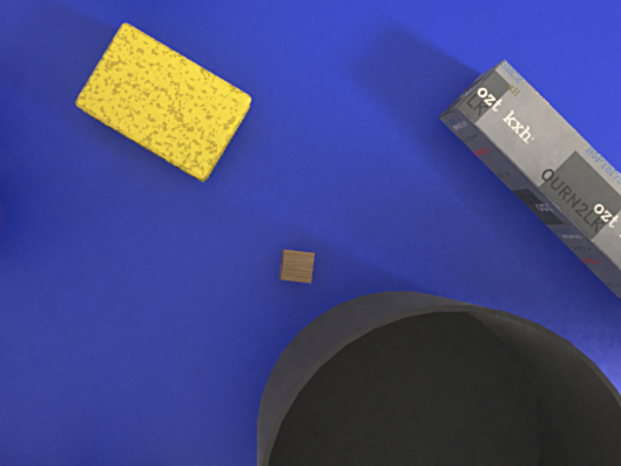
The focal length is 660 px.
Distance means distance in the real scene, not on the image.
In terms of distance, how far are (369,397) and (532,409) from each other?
110 mm

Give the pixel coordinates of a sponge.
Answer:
(163, 102)

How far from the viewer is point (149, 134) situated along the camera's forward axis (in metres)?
0.407

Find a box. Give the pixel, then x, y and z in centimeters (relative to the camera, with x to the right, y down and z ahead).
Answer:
[574, 190], at (16.4, -2.7, 42.8)

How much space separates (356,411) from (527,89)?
236mm

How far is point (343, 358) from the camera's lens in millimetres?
448

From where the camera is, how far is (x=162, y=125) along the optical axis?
40.8 centimetres

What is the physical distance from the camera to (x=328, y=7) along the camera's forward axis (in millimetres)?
450

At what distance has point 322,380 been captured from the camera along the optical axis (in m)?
0.446

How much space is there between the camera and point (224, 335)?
44.3cm

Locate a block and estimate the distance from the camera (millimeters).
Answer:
(296, 265), 428 millimeters

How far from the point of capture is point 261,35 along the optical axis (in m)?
0.445

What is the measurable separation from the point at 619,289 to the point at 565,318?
39 mm

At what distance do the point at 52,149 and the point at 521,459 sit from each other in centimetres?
38.0

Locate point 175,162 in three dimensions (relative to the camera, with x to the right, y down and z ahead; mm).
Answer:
(-86, -45, 410)

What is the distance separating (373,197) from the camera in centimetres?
45.4

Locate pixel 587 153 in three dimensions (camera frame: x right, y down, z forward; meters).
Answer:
(0.172, -0.050, 0.429)
